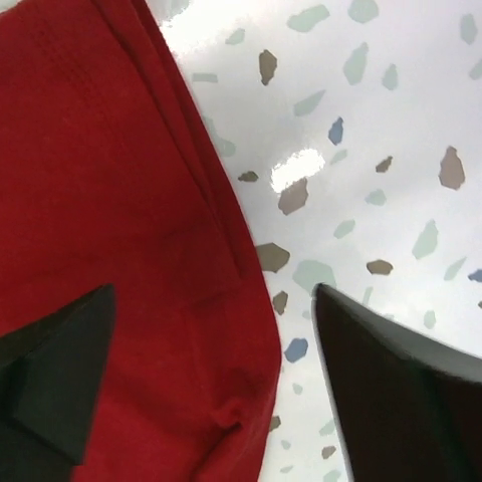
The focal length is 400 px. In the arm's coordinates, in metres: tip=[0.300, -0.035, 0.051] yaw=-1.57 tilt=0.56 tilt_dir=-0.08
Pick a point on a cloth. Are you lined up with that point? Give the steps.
Cloth: pixel (55, 170)
Going straight down, the gripper lands at: (210, 261)
Gap right in the picture ≈ -0.065 m
Gap up in the picture ≈ 0.043 m
Picture right, in the arm's axes = (cos(yaw), sin(yaw)) = (cos(-1.57), sin(-1.57)) = (0.001, -1.000)
Picture up, in the arm's axes = (-sin(yaw), cos(yaw)) = (1.000, 0.001)
Move = gap right × picture right + gap up × picture up = -0.065 × (0.001, -1.000) + 0.043 × (1.000, 0.001) = (0.043, 0.065) m
Target = tip + move = (0.300, -0.035) + (0.043, 0.065) = (0.343, 0.030) m
Distance to move = √(0.043² + 0.065²) = 0.078 m
Lined up (within 0.02 m)? 0.078 ≥ 0.02, so no
